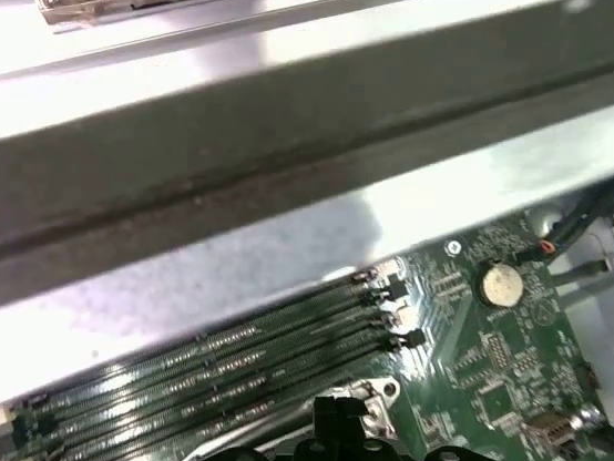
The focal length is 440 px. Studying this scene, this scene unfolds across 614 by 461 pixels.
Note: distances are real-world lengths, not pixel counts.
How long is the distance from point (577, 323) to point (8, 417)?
25.4 cm

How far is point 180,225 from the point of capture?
3.5cm

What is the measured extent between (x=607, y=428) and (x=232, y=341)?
0.18 metres

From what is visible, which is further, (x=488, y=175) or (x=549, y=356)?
(x=549, y=356)

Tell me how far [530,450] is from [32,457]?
20.1 centimetres

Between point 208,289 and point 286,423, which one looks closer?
point 208,289

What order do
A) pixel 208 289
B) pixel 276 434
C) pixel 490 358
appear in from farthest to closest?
1. pixel 490 358
2. pixel 276 434
3. pixel 208 289

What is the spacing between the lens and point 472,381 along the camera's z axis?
193 millimetres

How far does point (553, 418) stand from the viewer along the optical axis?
0.624 ft

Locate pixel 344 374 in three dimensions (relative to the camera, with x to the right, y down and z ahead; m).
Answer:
(0.015, 0.060, 0.182)

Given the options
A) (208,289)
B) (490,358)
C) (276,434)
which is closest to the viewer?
(208,289)

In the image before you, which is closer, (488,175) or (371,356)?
(488,175)

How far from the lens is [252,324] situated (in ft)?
0.58

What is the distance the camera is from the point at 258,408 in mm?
173

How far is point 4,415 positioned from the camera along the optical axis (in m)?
0.14

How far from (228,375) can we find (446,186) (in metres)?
0.15

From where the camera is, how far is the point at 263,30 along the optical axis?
231 mm

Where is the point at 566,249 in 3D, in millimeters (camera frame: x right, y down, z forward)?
(135, 10, 226)

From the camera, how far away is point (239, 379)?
0.17 m

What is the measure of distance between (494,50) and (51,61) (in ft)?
0.74

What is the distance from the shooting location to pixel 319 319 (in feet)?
0.60

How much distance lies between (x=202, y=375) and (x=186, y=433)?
0.02m

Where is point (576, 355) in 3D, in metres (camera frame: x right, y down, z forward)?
(0.128, 0.059, 0.205)
